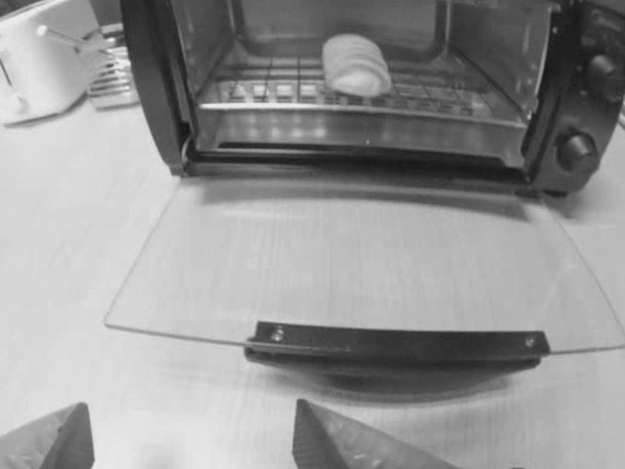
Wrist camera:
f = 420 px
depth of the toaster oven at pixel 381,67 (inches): 10.5
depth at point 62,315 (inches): 8.6
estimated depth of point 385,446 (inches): 4.3
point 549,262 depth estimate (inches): 10.9
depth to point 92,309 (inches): 8.8
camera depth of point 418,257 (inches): 10.6
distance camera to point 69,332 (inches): 8.3
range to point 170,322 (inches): 8.8
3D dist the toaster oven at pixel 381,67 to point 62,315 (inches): 11.2
